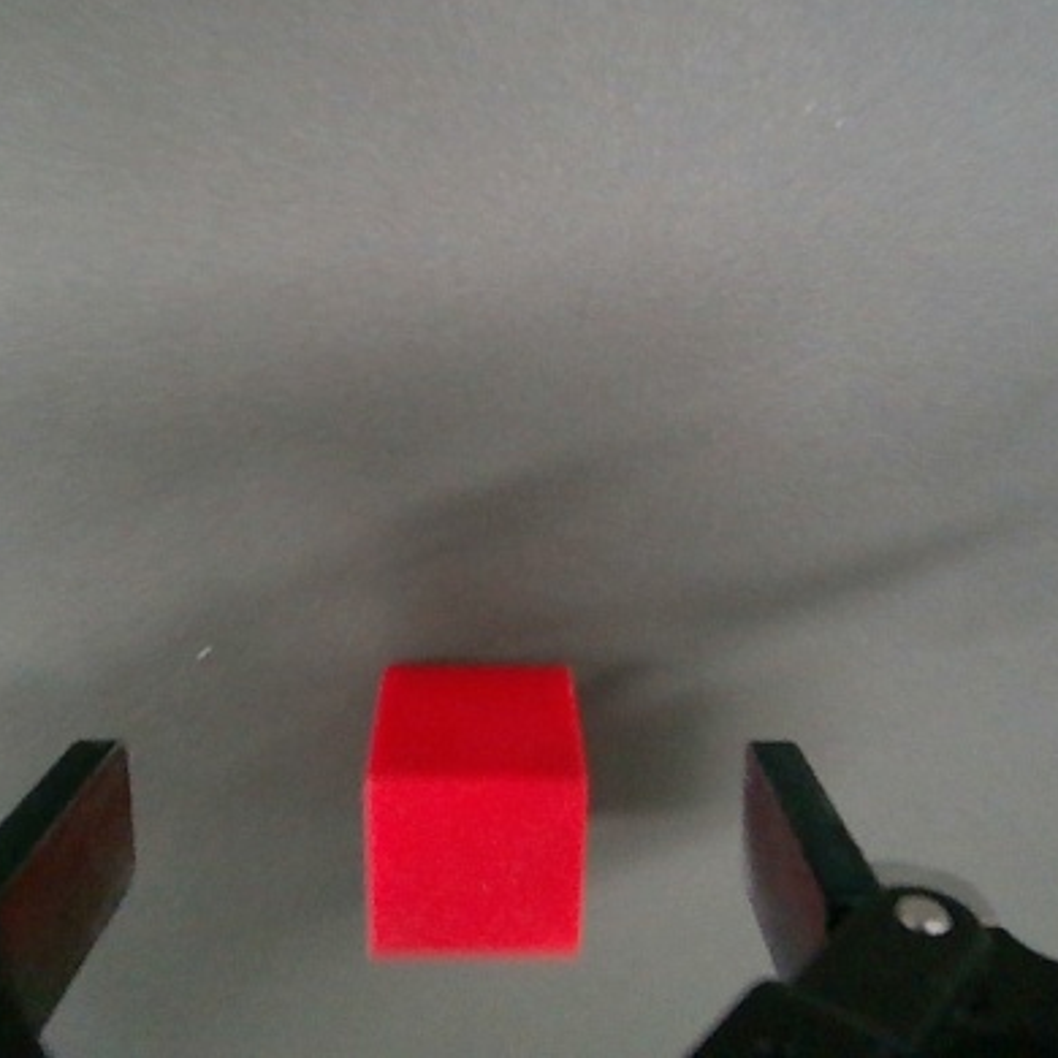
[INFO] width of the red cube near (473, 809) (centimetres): 3.3
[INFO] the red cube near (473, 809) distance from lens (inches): 6.2
